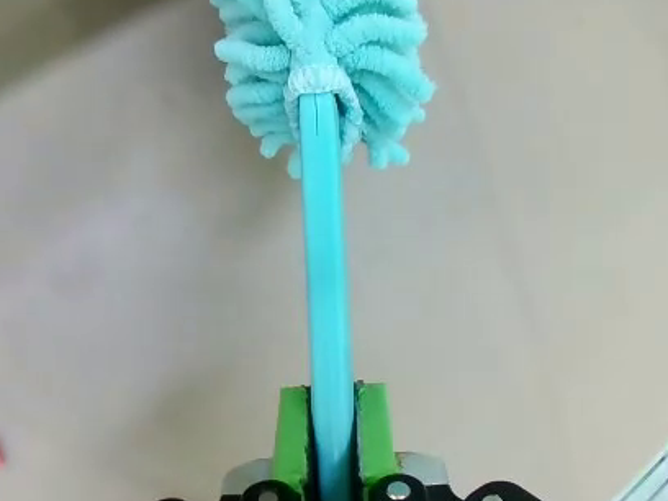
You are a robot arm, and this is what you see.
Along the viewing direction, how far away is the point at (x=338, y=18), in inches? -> 5.8 in
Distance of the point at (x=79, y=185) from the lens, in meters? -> 0.281 m
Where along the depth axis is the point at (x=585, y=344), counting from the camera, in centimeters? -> 35.4 cm
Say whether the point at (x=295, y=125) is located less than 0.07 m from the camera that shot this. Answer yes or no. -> no
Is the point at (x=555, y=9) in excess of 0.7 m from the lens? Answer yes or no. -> no
